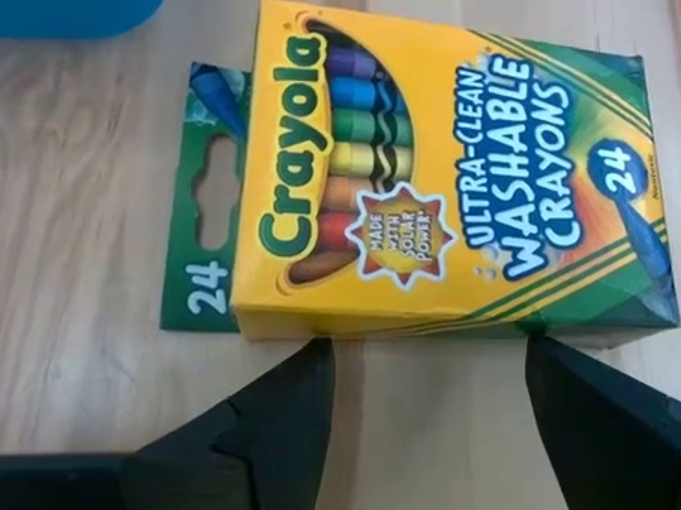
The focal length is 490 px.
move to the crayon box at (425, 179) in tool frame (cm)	left 0.2 / up 3.9 / forward 0.8
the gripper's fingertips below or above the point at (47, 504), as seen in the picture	above
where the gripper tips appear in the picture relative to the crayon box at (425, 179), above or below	below
